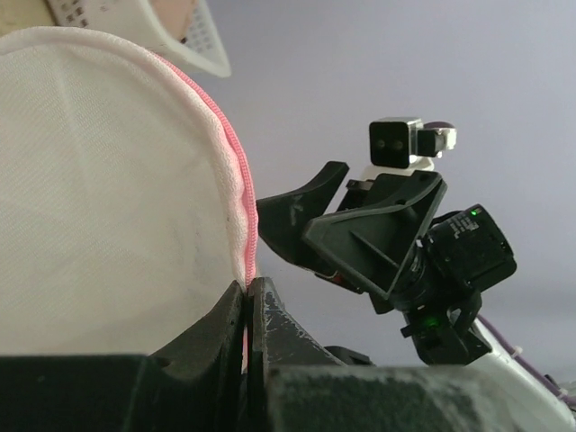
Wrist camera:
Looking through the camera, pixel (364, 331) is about 75 centimeters away.
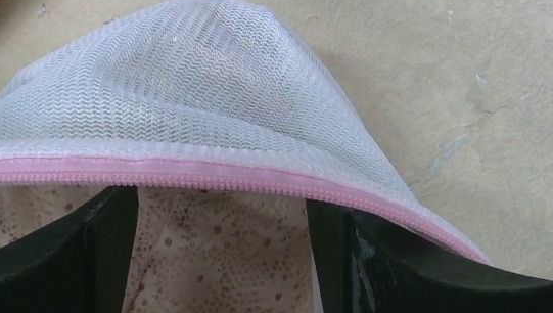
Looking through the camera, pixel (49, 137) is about 9 centimeters away.
